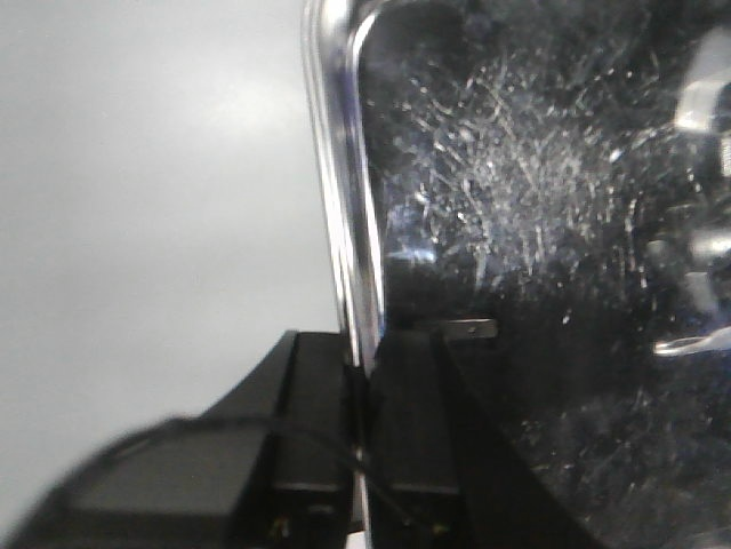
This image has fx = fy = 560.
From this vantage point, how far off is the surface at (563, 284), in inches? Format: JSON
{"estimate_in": 6.2}

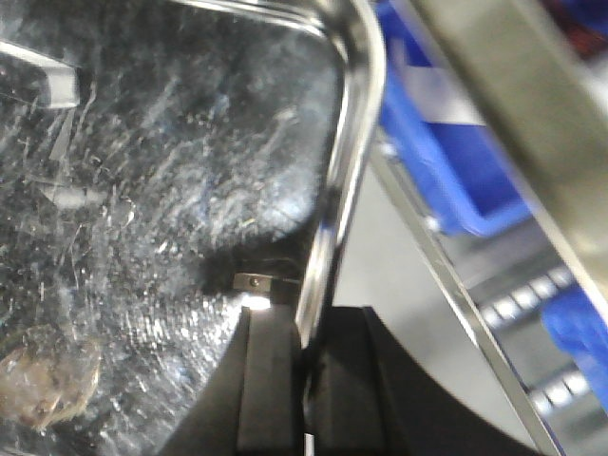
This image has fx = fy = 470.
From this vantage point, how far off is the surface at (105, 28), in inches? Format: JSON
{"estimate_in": 6.0}

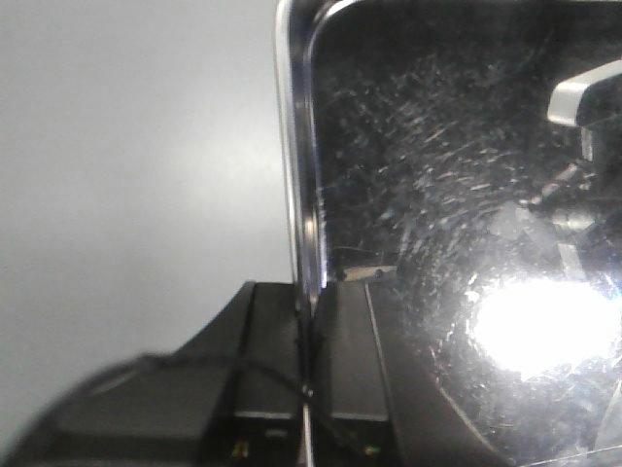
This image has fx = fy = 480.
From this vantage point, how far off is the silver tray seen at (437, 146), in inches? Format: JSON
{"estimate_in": 6.4}

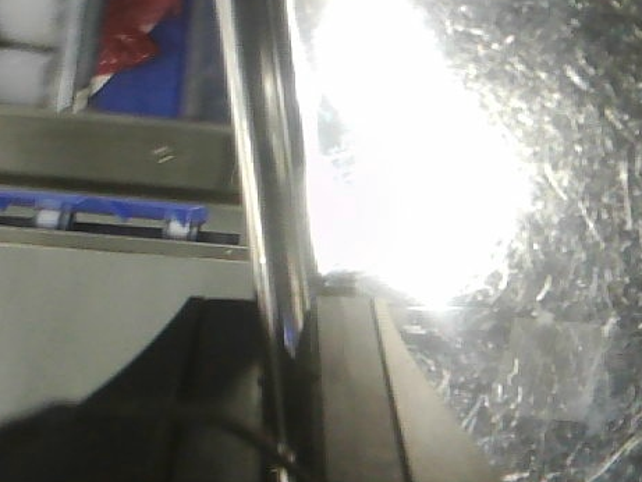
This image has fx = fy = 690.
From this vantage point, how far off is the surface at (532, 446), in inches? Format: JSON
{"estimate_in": 7.6}

